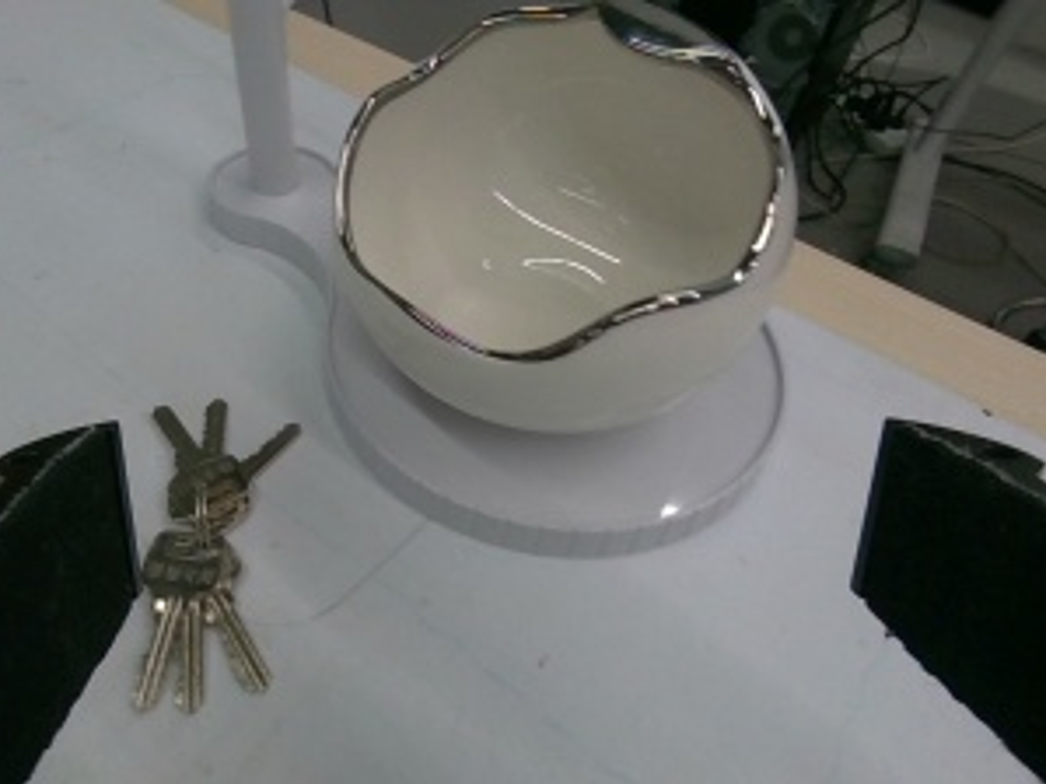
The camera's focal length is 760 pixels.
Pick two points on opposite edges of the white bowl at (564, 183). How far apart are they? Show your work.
True size ≈ 12.4 cm
Opposite edges: (337, 218), (792, 218)
Apparent size = 792 − 337 = 455 px
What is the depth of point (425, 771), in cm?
19.7
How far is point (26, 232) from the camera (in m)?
0.327
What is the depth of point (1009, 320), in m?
1.248
